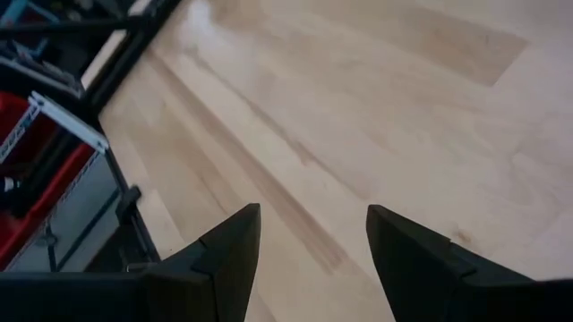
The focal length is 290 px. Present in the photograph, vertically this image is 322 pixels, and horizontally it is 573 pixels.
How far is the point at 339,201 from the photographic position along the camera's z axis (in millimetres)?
276

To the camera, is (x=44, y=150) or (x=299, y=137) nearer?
(x=299, y=137)

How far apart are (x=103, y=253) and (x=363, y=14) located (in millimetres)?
2015

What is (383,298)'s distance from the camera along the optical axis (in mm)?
232

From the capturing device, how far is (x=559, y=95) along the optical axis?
0.706 ft

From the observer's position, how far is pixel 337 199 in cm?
27.8

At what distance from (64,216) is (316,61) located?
2.55 meters

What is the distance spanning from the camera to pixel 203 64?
1.519 ft

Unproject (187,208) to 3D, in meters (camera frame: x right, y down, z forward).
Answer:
(-0.130, 0.059, 0.378)

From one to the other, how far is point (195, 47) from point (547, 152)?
0.48 m

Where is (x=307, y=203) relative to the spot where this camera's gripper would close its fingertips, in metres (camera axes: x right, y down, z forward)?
(0.010, 0.022, 0.185)

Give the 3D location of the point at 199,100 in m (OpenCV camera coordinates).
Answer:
(-0.133, -0.095, 0.439)

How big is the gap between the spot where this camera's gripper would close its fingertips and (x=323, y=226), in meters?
0.17

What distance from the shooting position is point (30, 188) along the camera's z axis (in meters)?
0.61

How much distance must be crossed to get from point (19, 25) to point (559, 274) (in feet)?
2.41

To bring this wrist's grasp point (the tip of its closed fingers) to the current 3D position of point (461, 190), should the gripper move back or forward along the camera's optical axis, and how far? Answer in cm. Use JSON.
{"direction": "forward", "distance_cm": 11.9}

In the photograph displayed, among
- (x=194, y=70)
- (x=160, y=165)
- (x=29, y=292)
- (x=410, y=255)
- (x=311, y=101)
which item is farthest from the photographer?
(x=194, y=70)

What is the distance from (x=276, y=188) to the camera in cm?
31.9

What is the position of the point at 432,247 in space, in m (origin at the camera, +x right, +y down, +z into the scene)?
(0.036, 0.021, 0.071)

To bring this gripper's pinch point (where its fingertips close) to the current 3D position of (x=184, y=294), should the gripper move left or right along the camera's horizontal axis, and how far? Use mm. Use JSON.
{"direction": "left", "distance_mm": 26}

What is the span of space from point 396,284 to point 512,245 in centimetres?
17.5

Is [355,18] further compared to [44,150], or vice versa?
[44,150]

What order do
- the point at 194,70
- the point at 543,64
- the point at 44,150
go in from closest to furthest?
the point at 543,64, the point at 194,70, the point at 44,150

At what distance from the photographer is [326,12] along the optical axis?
36.2cm

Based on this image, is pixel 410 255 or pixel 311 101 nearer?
pixel 410 255

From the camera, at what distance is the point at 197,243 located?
7.1 centimetres
